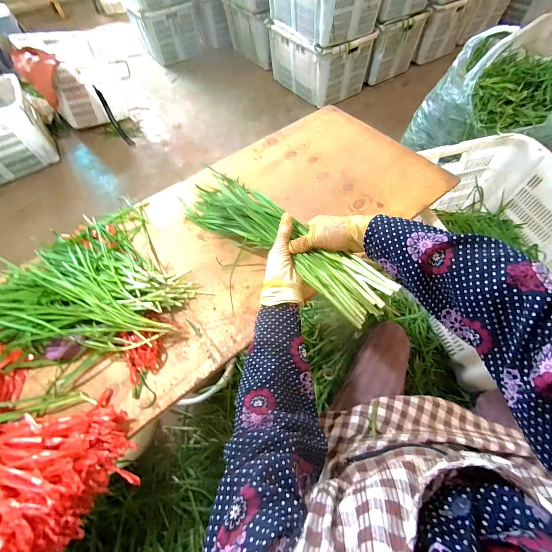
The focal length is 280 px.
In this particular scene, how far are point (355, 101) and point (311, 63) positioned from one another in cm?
55.7

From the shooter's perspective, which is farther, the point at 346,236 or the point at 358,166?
the point at 358,166

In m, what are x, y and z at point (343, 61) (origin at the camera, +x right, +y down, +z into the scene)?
(0.418, -1.335, 1.713)

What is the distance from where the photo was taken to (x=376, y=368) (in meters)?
0.552

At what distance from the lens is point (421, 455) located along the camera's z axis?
37.0 cm

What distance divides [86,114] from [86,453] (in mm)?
2262

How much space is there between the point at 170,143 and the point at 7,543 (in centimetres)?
200.4

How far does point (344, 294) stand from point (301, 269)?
76mm

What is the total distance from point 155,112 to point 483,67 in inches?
79.88

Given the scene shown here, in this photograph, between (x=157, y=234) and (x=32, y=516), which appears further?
(x=157, y=234)

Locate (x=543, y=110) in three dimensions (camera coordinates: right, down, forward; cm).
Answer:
(101.0, -62.6, 104.1)

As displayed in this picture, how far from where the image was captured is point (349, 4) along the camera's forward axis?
1.463 m

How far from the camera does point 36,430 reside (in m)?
0.401

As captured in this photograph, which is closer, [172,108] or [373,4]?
[373,4]

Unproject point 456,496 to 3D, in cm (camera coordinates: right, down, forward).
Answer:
(13.9, 16.9, 21.2)

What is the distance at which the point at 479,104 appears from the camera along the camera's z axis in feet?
3.442

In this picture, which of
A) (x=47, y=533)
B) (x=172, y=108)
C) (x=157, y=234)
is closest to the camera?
(x=47, y=533)

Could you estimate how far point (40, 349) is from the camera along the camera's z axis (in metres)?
0.480

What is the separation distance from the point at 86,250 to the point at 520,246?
1.262 metres

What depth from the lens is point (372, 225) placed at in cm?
35.0

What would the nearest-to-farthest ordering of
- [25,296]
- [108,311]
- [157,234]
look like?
[108,311]
[25,296]
[157,234]

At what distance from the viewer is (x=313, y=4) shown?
1.472 m

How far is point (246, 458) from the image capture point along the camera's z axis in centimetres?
28.2
